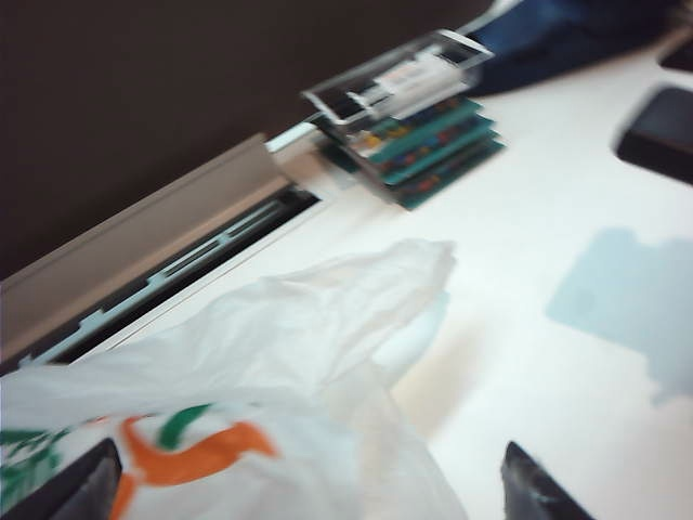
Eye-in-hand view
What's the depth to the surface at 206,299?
About 45.9 centimeters.

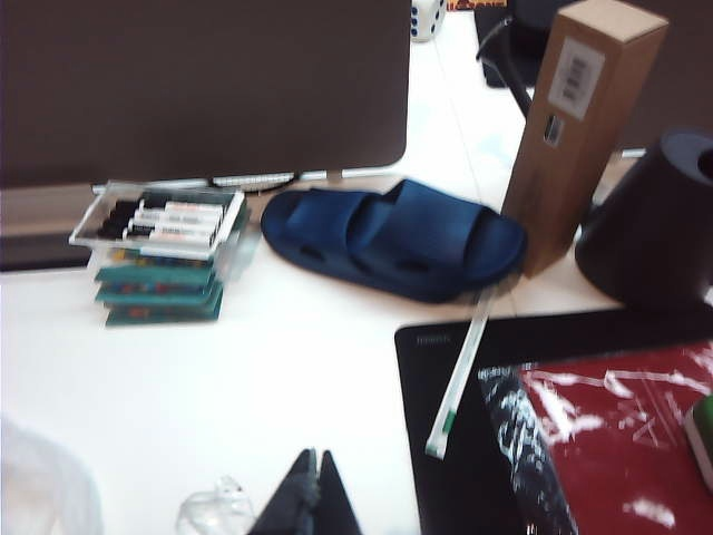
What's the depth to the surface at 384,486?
About 46.3 centimeters.

